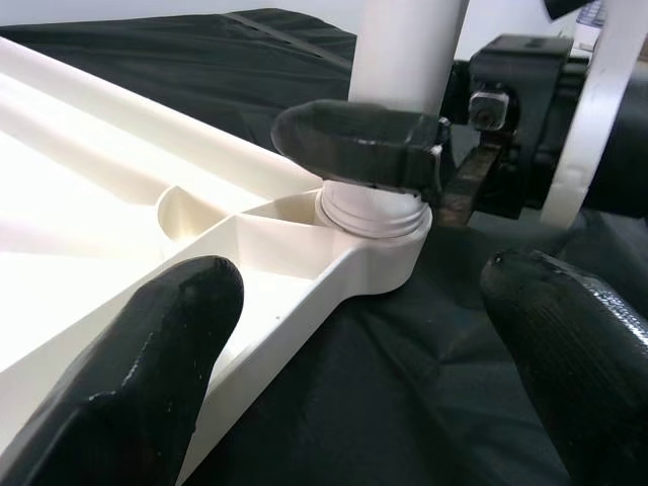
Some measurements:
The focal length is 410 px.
Measured from the camera, the farther of pixel x=287, y=371 and pixel x=195, y=333 is pixel x=287, y=371.
The distance from pixel x=541, y=59 to pixel x=237, y=456 is 14.1 cm.
The distance from the camera to pixel x=541, y=59 is 11.0 cm.
Pixel x=620, y=181 has a depth from the camera of 11.0 cm.
From where the picture was taken, pixel x=583, y=413 is about 6.3 cm away.
The camera is separated from pixel x=246, y=357 by 11.5 cm.
The depth of pixel x=237, y=456 is 12.2 cm.
